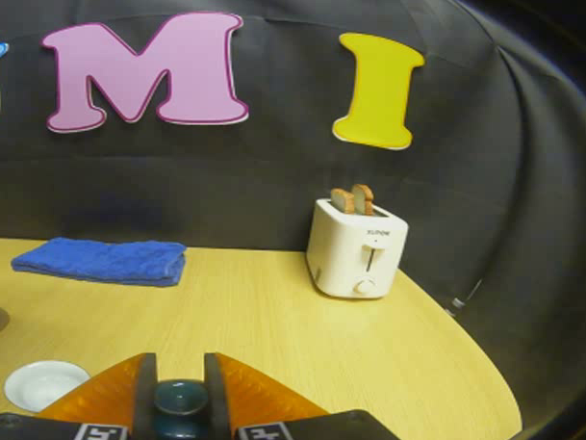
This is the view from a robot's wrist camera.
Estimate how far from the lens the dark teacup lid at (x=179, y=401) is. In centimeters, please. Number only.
9.1
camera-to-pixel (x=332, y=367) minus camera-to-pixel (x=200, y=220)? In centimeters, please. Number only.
-27.6
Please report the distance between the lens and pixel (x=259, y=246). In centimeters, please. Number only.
66.8
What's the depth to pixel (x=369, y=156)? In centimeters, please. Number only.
60.6
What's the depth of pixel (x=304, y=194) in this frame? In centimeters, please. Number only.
62.7
